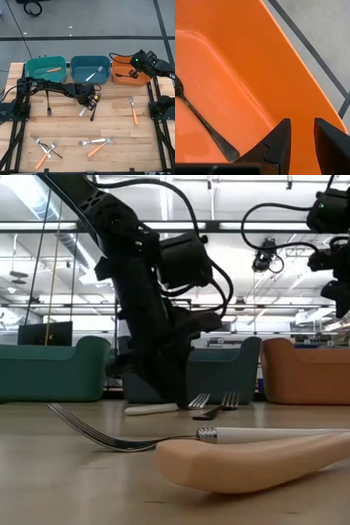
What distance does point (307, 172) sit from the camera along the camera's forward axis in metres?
0.229

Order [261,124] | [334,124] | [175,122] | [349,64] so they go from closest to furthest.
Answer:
1. [334,124]
2. [175,122]
3. [261,124]
4. [349,64]

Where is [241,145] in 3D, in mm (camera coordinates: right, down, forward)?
(-30, 85, 270)

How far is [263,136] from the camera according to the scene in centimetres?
28.7

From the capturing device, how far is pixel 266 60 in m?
0.228

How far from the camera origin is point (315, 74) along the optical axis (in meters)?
1.572

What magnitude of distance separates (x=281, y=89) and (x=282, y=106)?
30 millimetres

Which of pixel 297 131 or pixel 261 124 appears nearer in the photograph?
pixel 297 131

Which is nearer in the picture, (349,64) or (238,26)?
(238,26)

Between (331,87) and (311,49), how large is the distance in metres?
0.394

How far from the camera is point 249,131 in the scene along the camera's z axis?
27.9cm

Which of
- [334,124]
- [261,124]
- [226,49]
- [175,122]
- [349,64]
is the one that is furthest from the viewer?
[349,64]

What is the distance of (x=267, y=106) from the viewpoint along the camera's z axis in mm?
279

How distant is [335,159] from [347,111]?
5.927 feet

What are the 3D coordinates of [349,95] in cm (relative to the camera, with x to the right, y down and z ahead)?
(87.1, 7.9, 173.4)

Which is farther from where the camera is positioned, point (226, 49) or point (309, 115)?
point (226, 49)

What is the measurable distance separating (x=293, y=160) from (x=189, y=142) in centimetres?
14.0

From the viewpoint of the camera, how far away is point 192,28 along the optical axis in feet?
0.861

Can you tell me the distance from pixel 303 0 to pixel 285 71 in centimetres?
171.1

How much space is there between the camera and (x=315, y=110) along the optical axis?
0.218 meters

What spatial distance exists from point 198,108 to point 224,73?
6.1 cm

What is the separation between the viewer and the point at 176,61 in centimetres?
25.6

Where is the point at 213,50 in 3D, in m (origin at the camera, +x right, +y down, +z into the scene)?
(-0.069, -0.054, 0.278)
